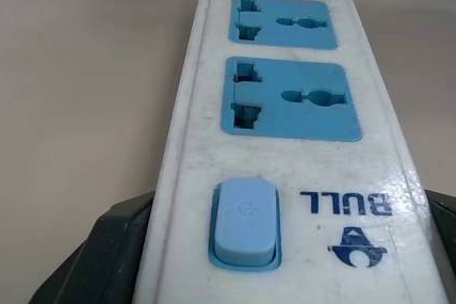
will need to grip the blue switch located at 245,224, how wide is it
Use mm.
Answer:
12
